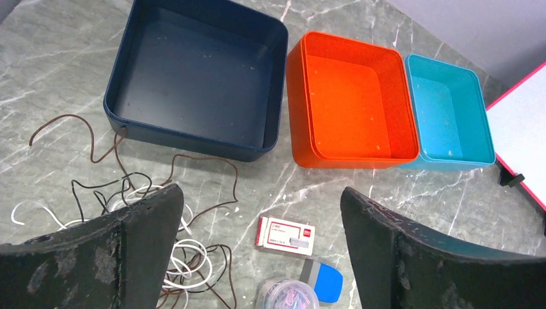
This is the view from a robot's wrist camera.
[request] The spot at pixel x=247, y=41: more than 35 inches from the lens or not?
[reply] No.
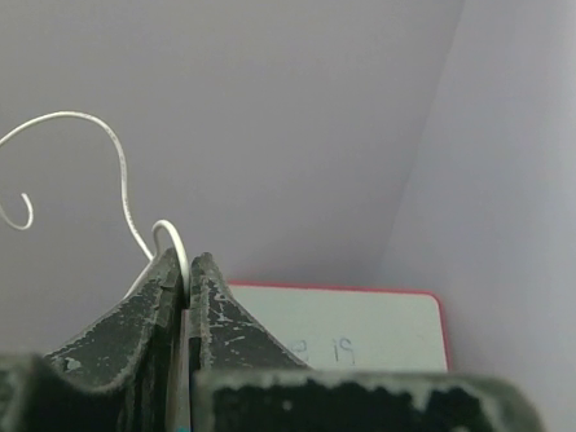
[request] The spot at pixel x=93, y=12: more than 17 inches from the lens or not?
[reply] Yes.
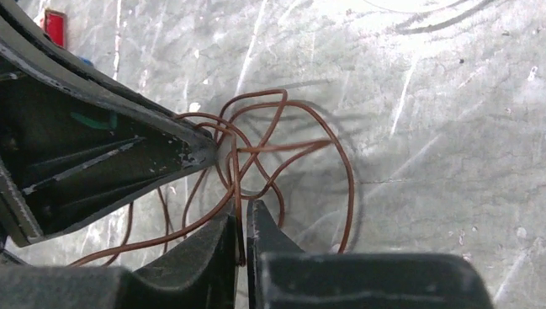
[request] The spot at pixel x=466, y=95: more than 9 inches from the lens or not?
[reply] No.
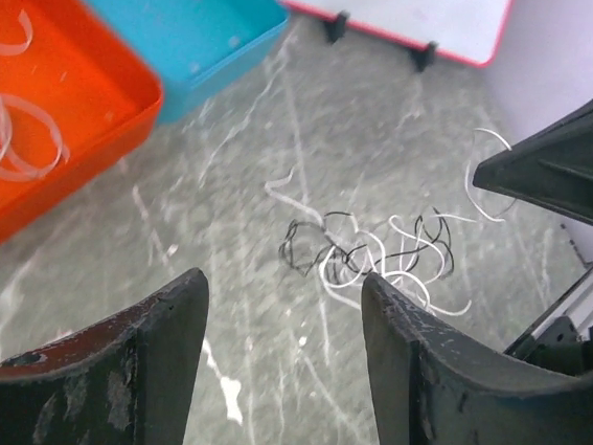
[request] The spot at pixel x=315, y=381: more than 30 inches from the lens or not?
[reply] No.
